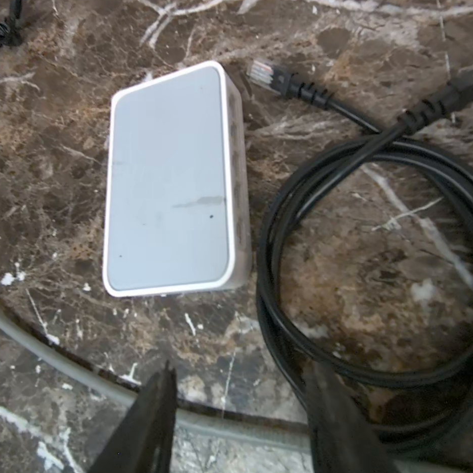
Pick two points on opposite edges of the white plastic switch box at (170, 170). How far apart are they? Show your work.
True size ≈ 10.3 cm
Edges: (165, 76), (178, 292)
Size in pixels = √((178 − 165)² + (292 − 76)²) = 216 px
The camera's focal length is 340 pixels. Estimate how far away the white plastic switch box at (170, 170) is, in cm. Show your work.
Distance from the camera = focal length × true size ÷ size in pixels = 340 × 10.3 ÷ 216 = 16.2 cm
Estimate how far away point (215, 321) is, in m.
0.160
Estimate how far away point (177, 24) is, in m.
0.216
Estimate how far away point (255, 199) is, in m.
0.168
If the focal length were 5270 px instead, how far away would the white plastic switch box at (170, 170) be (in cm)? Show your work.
Distance from the camera = focal length × true size ÷ size in pixels = 5270 × 10.3 ÷ 216 = 251.3 cm
